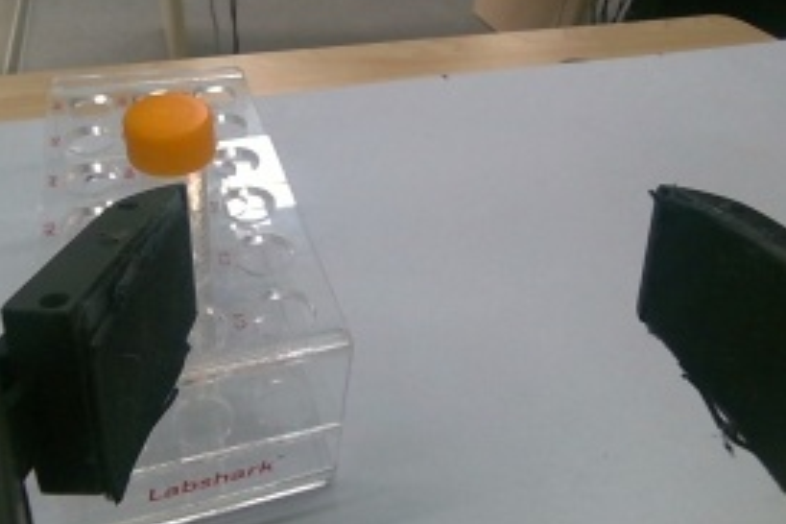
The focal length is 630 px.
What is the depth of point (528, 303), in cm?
27.7
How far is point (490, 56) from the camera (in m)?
0.520
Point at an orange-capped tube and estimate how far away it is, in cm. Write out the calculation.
Pixel: (168, 119)
Edge pixels: (125, 135), (214, 135)
Span in pixels = 214 − 125 = 89 px
True span ≈ 2.0 cm
Distance from the camera = focal length × true span ÷ span in pixels = 630 × 2.0 ÷ 89 = 14.2 cm
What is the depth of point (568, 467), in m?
0.217
